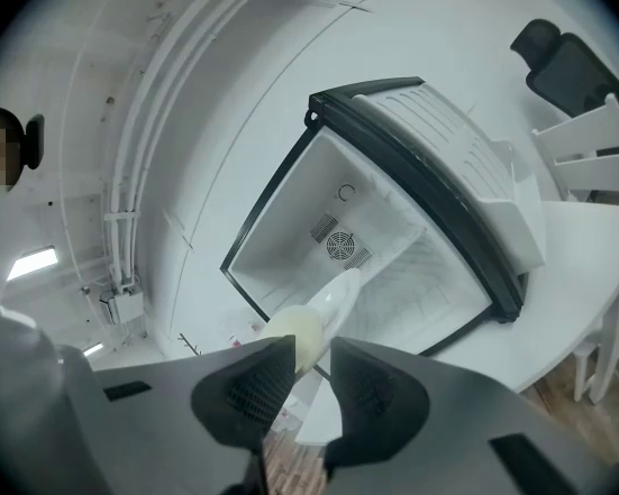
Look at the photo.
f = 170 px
- At what distance from the camera does the surface at [234, 210] appear? In mm, please.
- ~1204 millimeters
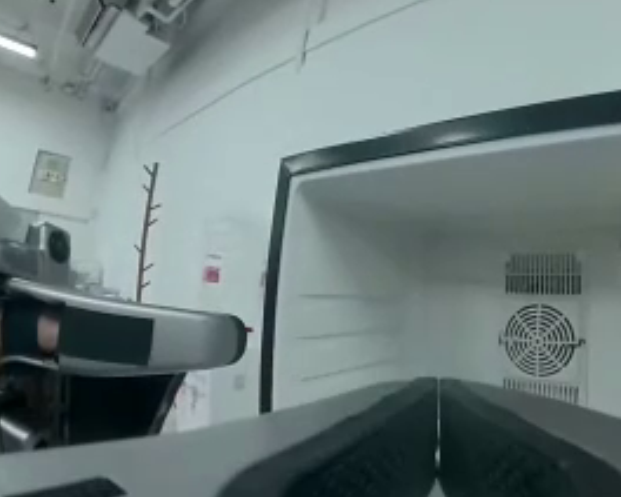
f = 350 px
- At what distance from the camera does the surface at [179, 43] appear? In mm, please.
- ~3067 millimeters
